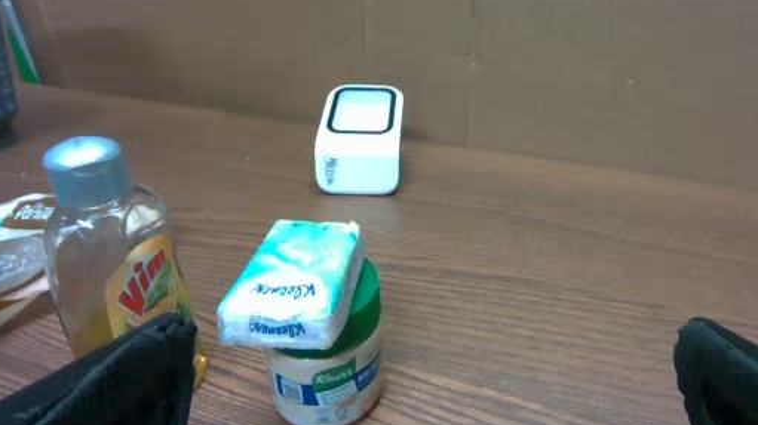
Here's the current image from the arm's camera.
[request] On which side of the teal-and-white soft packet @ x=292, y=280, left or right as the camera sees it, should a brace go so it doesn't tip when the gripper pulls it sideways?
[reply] Right.
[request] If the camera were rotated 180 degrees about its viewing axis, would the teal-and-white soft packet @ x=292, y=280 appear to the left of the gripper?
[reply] No.
